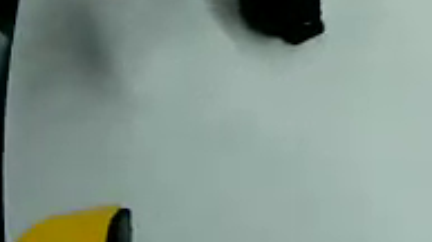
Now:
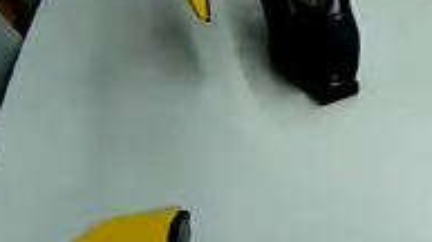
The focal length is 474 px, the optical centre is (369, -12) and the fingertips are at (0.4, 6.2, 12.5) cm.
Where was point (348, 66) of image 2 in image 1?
[313, 10]
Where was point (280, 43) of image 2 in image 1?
[251, 1]
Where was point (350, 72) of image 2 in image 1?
[316, 15]
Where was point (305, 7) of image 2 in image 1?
out of view
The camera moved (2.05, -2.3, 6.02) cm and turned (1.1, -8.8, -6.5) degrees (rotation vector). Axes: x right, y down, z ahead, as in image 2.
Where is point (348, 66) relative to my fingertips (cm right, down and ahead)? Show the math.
Same point in image 1: (313, 10)
Lens distortion: small
With the camera's turn undone = (313, 10) rotated by (-1.1, 8.8, 6.5) degrees = (383, 17)
Parallax in y = 17 − 66 = -49 px
Pixels from centre = 17 − (-12) = 29 px
Depth = (focal length × move down − pixels from centre × move ahead) ÷ parallax = (474 × (-2.3) − 29 × 6.02) ÷ (-49) = (-1090.2 − 174.58) ÷ (-49) = -1264.78 ÷ (-49) = 25.8 cm
Right of the camera = (x − centre x) × depth ÷ focal length = (348 − 369) × 25.8 ÷ 474 = -1.1 cm
Down from the camera = (y − centre y) × depth ÷ focal length = (66 − (-12)) × 25.8 ÷ 474 = 4.2 cm
From the fingertips = (right, down, depth) − fingertips = (-1.1, 4.2, 25.8) − (0.4, 6.2, 12.5) = (-1.5, -2.0, 13.3) cm
If I closed now, would that point be between the fingertips? no
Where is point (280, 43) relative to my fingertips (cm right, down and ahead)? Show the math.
Same point in image 1: (251, 1)
Lens distortion: small
With the camera's turn undone = (251, 1) rotated by (-1.1, 8.8, 6.5) degrees = (325, 1)
Parallax in x = 325 − 280 = 45 px
Pixels from centre = 325 − 369 = -44 px
Depth = (focal length × move right − pixels from centre × move ahead) ÷ parallax = (474 × 2.05 − (-44) × 6.02) ÷ 45 = (971.7 − (-264.88)) ÷ 45 = 1236.58 ÷ 45 = 27.5 cm
Right of the camera = (x − centre x) × depth ÷ focal length = (280 − 369) × 27.5 ÷ 474 = -5.2 cm
Down from the camera = (y − centre y) × depth ÷ focal length = (43 − (-12)) × 27.5 ÷ 474 = 3.2 cm
From the fingertips = (right, down, depth) − fingertips = (-5.2, 3.2, 27.5) − (0.4, 6.2, 12.5) = (-5.6, -3.0, 15.0) cm
If I closed now, would that point be between the fingertips? no
